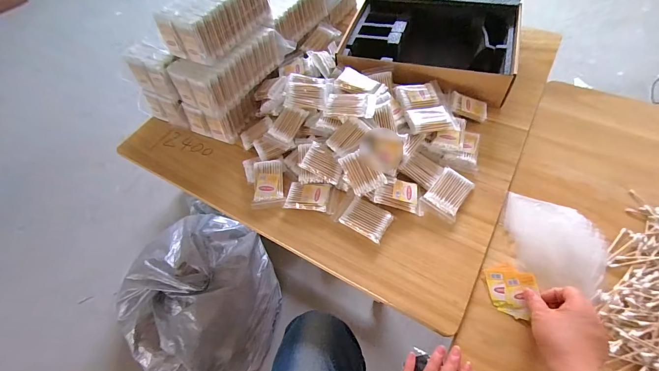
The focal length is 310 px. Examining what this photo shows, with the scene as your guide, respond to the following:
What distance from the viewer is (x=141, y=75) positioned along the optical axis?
0.675 m

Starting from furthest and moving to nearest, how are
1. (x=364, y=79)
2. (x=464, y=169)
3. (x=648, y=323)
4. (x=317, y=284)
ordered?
(x=317, y=284), (x=364, y=79), (x=464, y=169), (x=648, y=323)

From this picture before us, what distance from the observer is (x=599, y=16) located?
185.7 cm

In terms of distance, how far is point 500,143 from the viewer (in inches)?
23.75

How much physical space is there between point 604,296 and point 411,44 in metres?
0.647

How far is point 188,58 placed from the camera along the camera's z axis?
0.602 m

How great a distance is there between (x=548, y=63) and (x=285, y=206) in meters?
0.682

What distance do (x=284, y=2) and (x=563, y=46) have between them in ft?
5.998

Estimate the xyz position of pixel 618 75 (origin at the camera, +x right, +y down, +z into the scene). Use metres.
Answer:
(1.365, -0.521, 1.458)

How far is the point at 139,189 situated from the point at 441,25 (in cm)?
125.3

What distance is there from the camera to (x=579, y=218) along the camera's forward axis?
1.611ft

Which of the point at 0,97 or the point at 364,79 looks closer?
the point at 364,79

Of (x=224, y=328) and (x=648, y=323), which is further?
(x=224, y=328)

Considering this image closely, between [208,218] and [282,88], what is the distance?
0.545m

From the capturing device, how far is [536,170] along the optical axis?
0.565m

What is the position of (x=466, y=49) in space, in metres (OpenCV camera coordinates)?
(0.336, -0.333, 0.759)

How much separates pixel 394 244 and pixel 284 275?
620mm

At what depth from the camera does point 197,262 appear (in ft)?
2.704

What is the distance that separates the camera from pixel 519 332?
0.425 metres

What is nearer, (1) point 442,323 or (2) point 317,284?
(1) point 442,323

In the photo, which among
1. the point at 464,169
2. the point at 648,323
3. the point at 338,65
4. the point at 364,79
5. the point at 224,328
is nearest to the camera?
the point at 648,323

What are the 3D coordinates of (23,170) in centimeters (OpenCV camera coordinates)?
(-68.4, -3.5, 69.1)

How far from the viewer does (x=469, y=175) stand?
1.840ft
